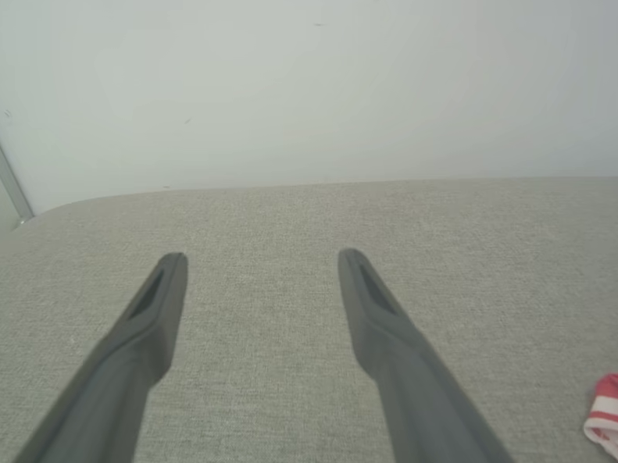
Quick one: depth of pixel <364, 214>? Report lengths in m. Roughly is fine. 0.38 metres.
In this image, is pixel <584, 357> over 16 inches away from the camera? No.
